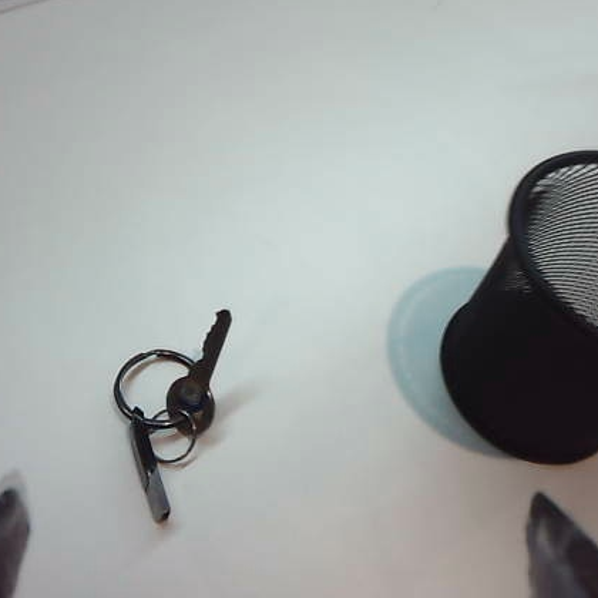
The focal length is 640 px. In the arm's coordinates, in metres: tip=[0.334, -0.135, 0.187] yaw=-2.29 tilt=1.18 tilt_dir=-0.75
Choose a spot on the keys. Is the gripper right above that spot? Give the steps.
Keys: at (170, 410)
Going straight down, the gripper lands: below the image
Error right in the image ≈ -0.046 m
Error up in the image ≈ 0.082 m
Image right, in the arm's axes = (cos(yaw), sin(yaw)) = (cos(-2.29), sin(-2.29)) = (-0.659, -0.752)
Image up, in the arm's axes = (-sin(yaw), cos(yaw)) = (0.752, -0.659)
Move = error right · image right + error up · image up = -0.046 · (-0.659, -0.752) + 0.082 · (0.752, -0.659) = (0.092, -0.019) m
Goal = tip + move = (0.334, -0.135) + (0.092, -0.019) = (0.426, -0.154) m
Length of the move = √(0.092² + (-0.019)²) = 0.094 m
Lined up (within 0.02 m)? 0.094 ≥ 0.02, so no
